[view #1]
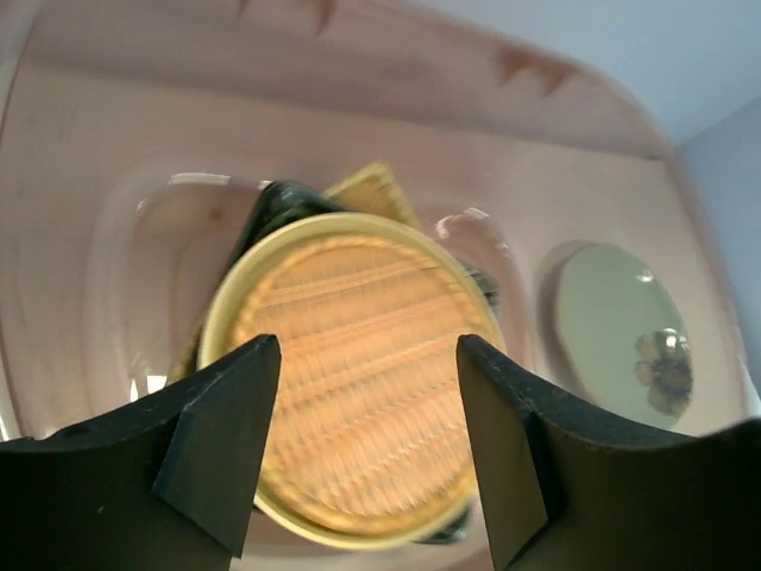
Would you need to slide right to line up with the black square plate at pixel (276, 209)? No.
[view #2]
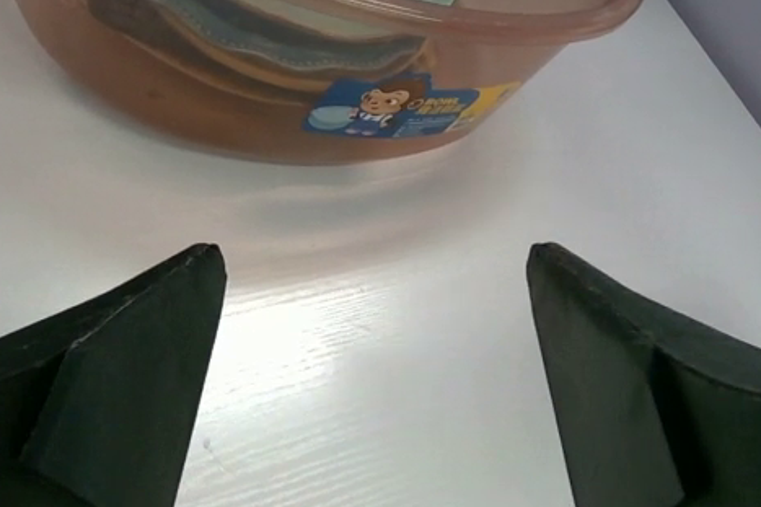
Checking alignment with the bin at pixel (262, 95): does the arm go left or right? I'm going with left.
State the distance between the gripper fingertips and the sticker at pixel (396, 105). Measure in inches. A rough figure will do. Estimated at 8 inches.
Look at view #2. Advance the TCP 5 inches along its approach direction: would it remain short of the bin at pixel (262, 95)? Yes.
